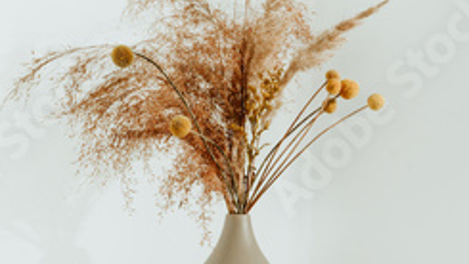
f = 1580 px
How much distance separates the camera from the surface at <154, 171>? Estimated at 190.0 cm.
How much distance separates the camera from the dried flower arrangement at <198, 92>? Estimated at 176.4 cm.
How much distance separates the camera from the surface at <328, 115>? Estimated at 191.5 cm.
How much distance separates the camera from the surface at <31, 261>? Estimated at 190.2 cm.
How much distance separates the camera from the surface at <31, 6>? Estimated at 189.8 cm.
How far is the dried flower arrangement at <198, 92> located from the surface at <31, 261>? Roughly 30.2 cm.
